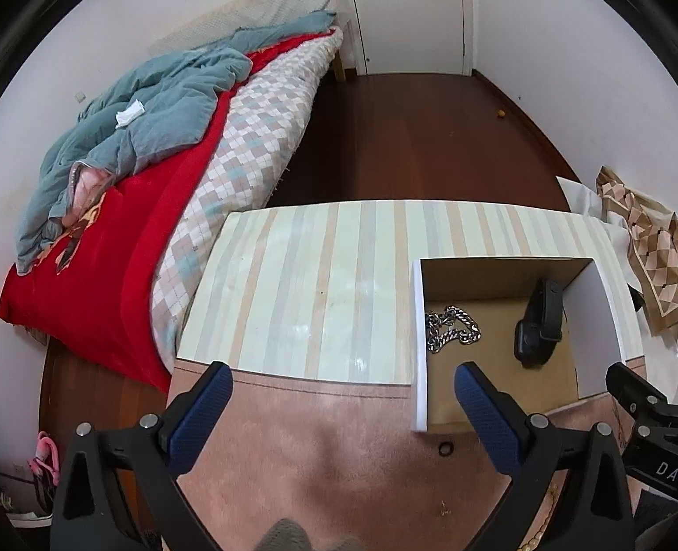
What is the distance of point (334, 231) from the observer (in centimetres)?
31.0

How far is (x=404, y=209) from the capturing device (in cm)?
31.1

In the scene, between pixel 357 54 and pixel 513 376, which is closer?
pixel 513 376

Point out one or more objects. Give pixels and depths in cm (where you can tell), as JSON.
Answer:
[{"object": "open cardboard box", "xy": [420, 338], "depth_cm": 16.1}, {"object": "bed", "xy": [164, 162], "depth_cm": 41.8}, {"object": "black fitness band", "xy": [538, 325]}, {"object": "heavy silver chain", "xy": [452, 329]}, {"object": "small dark ring", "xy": [446, 448]}, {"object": "pink mat", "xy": [318, 448], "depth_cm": 19.5}]

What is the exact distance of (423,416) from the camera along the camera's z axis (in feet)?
0.45

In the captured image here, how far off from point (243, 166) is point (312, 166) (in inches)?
30.35

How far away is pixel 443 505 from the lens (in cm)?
14.9

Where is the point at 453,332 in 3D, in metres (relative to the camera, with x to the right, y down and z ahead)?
(0.104, 0.051, 0.225)

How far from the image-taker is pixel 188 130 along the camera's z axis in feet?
1.34

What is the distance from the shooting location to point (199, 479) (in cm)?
18.5

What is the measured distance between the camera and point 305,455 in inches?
7.61

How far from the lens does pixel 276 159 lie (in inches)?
17.59

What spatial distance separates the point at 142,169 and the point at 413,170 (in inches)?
36.92

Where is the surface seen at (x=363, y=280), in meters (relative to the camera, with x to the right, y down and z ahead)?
(0.024, 0.005, 0.271)

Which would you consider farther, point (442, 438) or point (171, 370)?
point (171, 370)

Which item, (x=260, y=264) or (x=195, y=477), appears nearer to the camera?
(x=195, y=477)

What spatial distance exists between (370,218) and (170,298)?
25.5 cm

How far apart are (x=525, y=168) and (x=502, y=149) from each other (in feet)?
0.50
